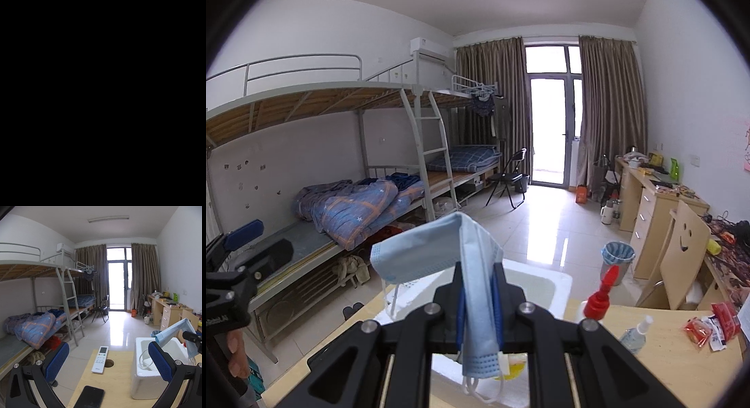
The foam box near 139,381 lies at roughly 0.5 ft from the camera.
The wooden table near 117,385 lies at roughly 0.9 ft from the camera.
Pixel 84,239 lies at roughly 10.6 ft from the camera.
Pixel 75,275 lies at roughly 10.1 ft from the camera.
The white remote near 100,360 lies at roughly 1.3 ft from the camera.
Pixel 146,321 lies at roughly 8.0 ft from the camera.
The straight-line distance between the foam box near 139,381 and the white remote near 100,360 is 0.9 ft.
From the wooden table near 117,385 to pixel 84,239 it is 14.2 ft.
